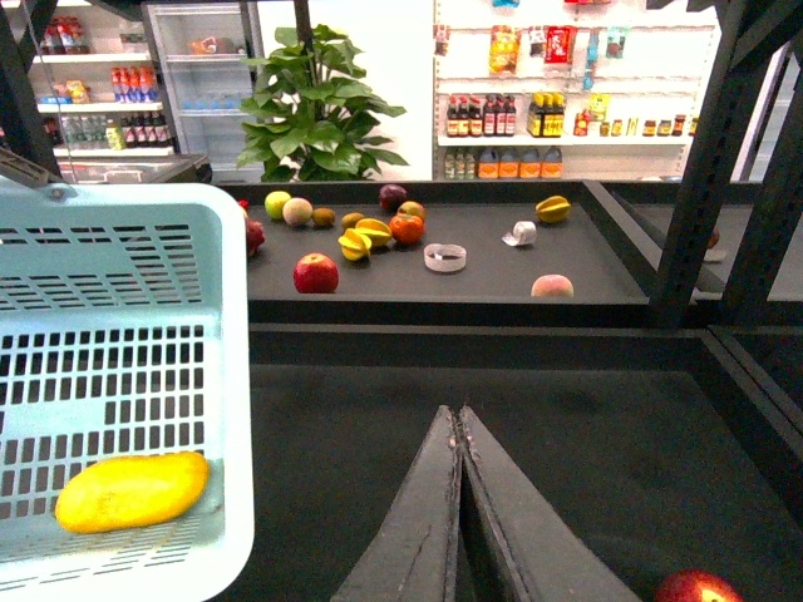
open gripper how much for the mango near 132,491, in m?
roughly 0.062m
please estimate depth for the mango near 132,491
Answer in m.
roughly 0.419m
